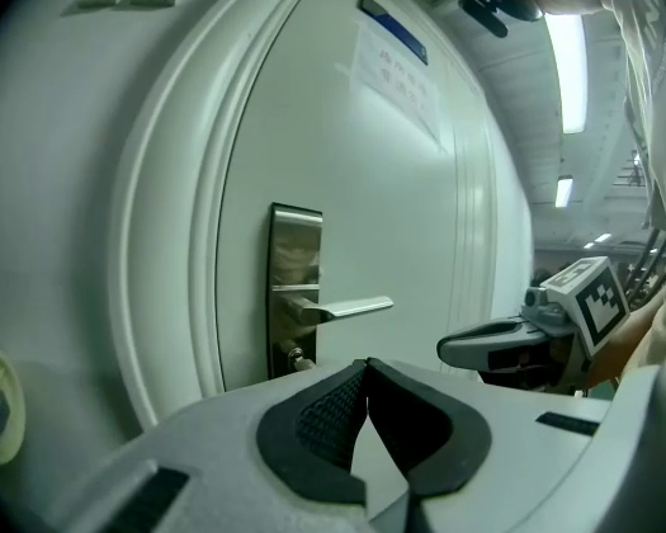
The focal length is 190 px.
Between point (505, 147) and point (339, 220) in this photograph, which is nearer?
point (339, 220)

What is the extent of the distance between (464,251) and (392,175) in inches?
15.44

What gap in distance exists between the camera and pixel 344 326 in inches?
12.08

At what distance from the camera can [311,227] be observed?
0.255 meters

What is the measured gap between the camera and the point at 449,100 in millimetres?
469

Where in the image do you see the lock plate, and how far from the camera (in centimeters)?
(293, 283), 24.5 centimeters

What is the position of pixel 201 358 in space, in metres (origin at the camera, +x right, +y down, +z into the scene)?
(-0.155, 0.105, 0.191)

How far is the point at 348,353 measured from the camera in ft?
1.035

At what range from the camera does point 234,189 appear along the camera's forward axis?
20.7cm

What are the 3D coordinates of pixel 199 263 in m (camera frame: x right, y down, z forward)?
(-0.144, -0.003, 0.190)

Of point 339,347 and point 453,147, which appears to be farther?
point 453,147

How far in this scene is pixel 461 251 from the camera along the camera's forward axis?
0.522 m

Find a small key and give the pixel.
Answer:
(294, 357)

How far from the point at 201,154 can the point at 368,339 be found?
37.0 centimetres

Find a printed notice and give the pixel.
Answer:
[395, 64]

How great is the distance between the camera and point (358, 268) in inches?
12.33

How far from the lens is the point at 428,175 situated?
1.325ft

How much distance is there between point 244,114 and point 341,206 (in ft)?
0.607

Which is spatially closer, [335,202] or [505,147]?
[335,202]

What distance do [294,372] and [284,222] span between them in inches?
7.95
